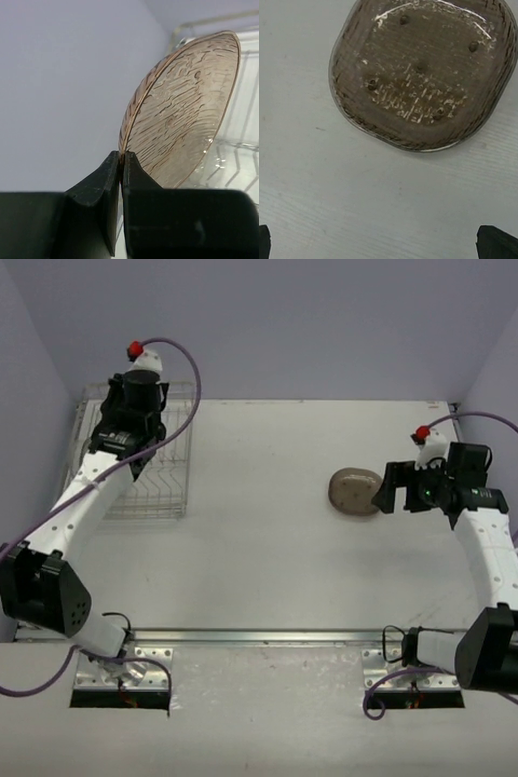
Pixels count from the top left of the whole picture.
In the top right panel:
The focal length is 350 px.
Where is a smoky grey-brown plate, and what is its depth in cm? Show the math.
Position in the image: (424, 57)
Endpoints: (347, 19), (501, 96)
Size in the image = √((501 − 347)² + (96 − 19)²) = 172 px
Physical size ≈ 14.3 cm
Depth = focal length × physical size ÷ size in the image = 350 × 14.3 ÷ 172 = 29.1 cm
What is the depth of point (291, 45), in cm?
34.1
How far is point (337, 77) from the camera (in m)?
0.299
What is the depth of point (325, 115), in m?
0.334
